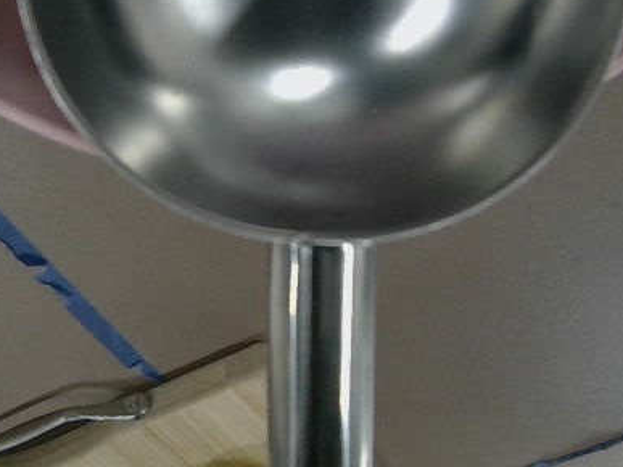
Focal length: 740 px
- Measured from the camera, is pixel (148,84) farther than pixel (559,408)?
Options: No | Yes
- No
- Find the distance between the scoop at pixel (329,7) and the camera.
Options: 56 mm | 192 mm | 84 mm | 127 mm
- 127 mm
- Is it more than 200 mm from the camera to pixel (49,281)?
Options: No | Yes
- Yes
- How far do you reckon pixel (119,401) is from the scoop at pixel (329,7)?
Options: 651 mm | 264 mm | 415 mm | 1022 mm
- 264 mm
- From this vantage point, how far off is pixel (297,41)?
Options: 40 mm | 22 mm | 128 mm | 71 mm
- 128 mm
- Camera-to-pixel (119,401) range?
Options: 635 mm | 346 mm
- 346 mm
